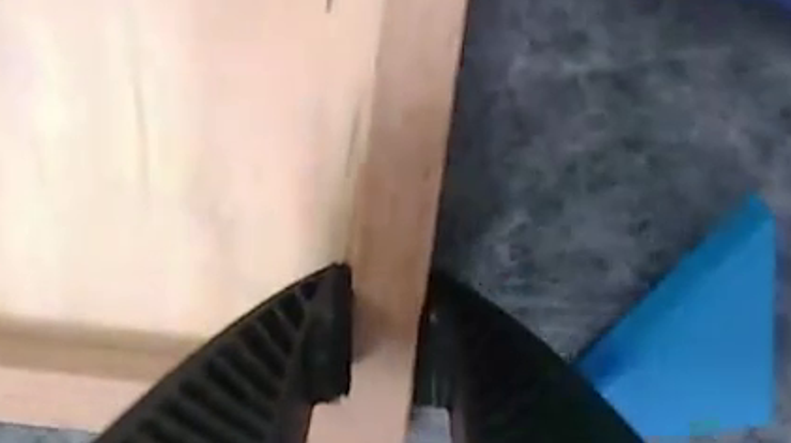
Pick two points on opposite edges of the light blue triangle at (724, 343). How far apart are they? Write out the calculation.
Physical span ≈ 2.3 cm
Opposite edges: (662, 277), (773, 395)
Span in the image = √((773 - 662)² + (395 - 277)²) = 162 px
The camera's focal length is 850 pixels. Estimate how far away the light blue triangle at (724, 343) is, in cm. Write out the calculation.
Depth = focal length × physical span / span in the image = 850 × 2.3 / 162 = 12.1 cm
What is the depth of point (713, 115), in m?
0.114
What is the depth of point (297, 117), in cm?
12.5
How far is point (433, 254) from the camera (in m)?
0.123
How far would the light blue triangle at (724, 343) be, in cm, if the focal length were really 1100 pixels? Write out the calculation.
Depth = focal length × physical span / span in the image = 1100 × 2.3 / 162 = 15.6 cm
